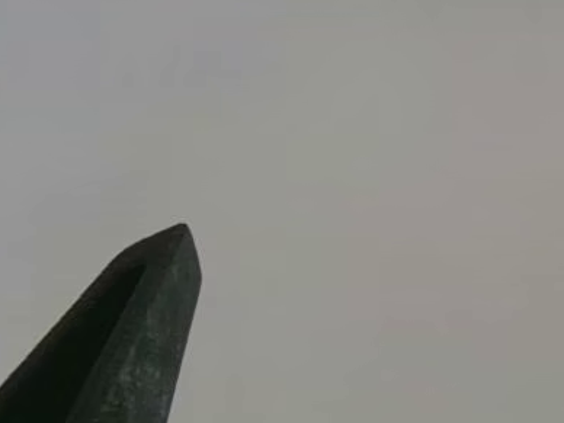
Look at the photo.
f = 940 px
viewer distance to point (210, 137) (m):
0.340
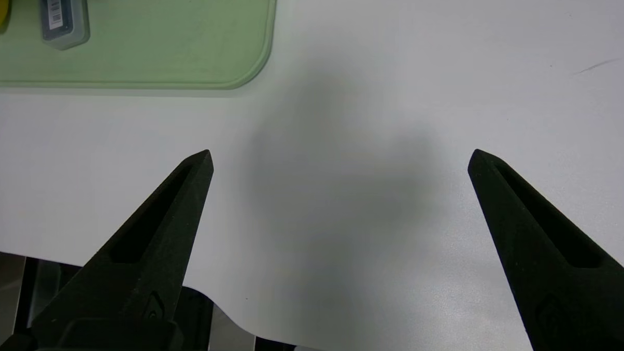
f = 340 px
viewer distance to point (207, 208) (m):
0.244
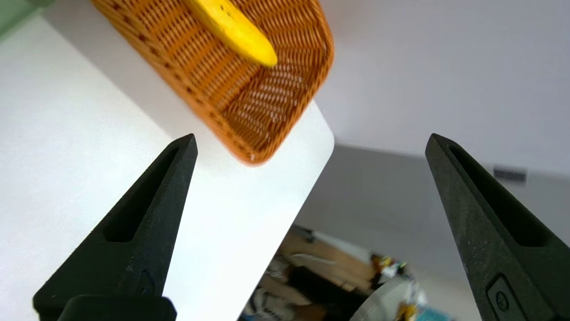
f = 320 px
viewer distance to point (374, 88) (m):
0.436
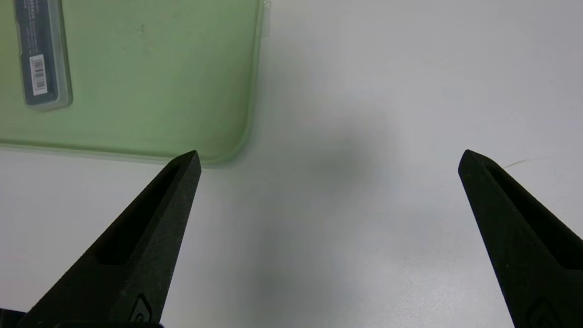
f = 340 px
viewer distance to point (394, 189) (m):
0.255
